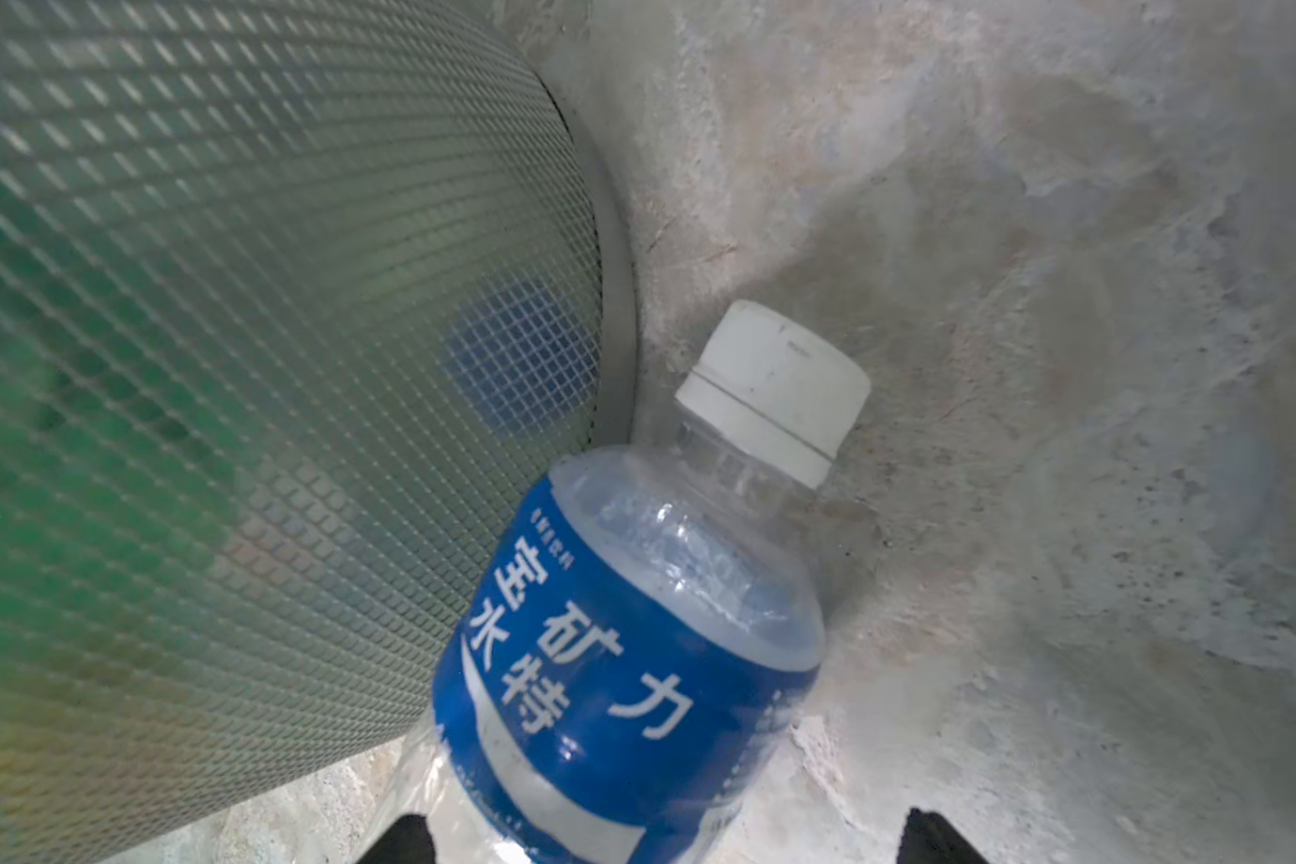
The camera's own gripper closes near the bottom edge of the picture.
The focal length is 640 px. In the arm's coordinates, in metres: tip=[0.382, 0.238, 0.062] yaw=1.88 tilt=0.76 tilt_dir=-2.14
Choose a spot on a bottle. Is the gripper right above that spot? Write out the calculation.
Bottle: at (629, 662)
Going straight down, the gripper lands at: (673, 836)
Offset right in the image ≈ -0.001 m
Offset up in the image ≈ 0.027 m
Image right, in the arm's axes = (cos(yaw), sin(yaw)) = (cos(1.88), sin(1.88)) = (-0.304, 0.953)
Image up, in the arm's axes = (-sin(yaw), cos(yaw)) = (-0.953, -0.304)
Move = offset right · image right + offset up · image up = -0.001 · (-0.304, 0.953) + 0.027 · (-0.953, -0.304) = (-0.025, -0.009) m
New position = tip + move = (0.382, 0.238) + (-0.025, -0.009) = (0.357, 0.229) m
Distance to move = √((-0.025)² + (-0.009)²) = 0.027 m
Lined up (within 0.02 m)? 0.027 ≥ 0.02, so no
